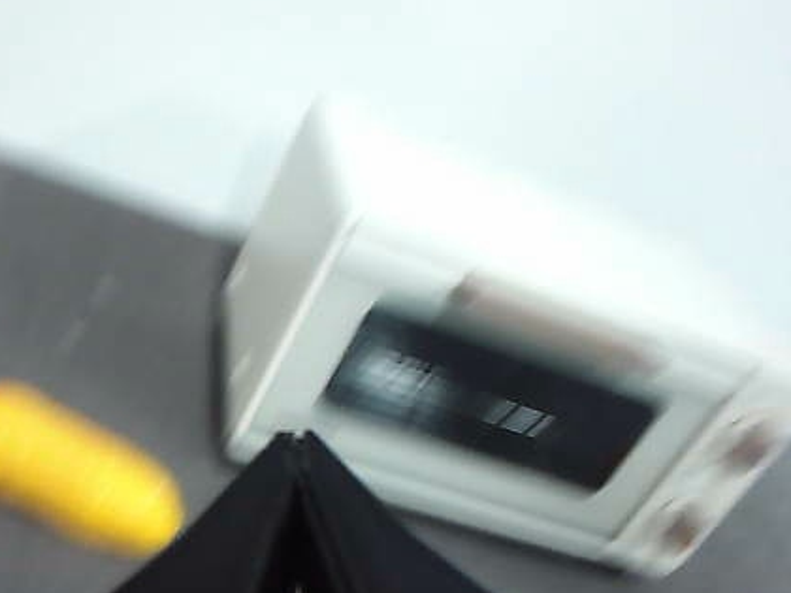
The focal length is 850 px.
Along the image's vertical axis, the corn cob seen at (63, 464) is displaced from the oven seen at (505, 360) in this direction: down.
In this picture, the corn cob seen at (63, 464) is positioned, with respect to the oven seen at (505, 360), to the left.
